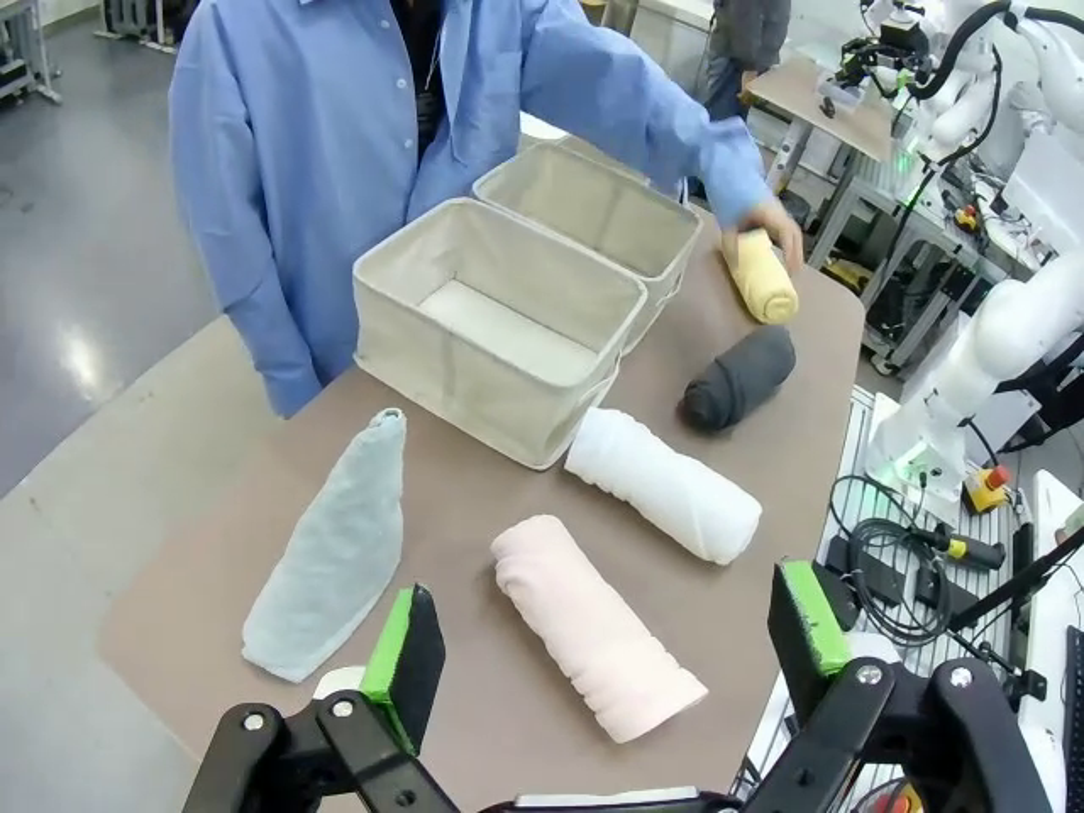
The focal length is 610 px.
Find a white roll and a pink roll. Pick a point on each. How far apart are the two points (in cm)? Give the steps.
White roll: pixel (680, 495), depth ≈ 60.6 cm
Pink roll: pixel (630, 681), depth ≈ 47.4 cm
Difference in the image plane ≈ 15.5 cm
Depth difference = 60.6 − 47.4 = 13.2 cm
Distance = √(difference in the image plane² + depth difference²) = √(15.5² + 13.2²) = 20.4 cm
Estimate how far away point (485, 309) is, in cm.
81.0
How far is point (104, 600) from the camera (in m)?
1.200
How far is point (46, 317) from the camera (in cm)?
172.4
